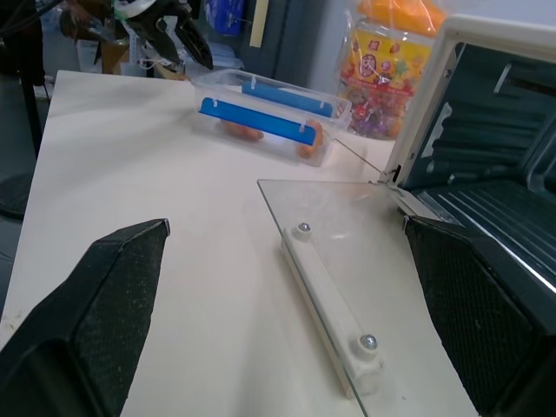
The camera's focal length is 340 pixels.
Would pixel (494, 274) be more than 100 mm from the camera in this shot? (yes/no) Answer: No
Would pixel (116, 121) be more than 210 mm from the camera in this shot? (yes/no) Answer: Yes
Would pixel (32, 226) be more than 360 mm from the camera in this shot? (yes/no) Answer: No
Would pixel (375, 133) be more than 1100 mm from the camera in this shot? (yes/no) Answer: No
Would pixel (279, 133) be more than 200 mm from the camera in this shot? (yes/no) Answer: Yes
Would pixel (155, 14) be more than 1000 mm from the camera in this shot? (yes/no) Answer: No
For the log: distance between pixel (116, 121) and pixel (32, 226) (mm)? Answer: 234 mm
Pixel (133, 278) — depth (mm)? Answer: 76 mm
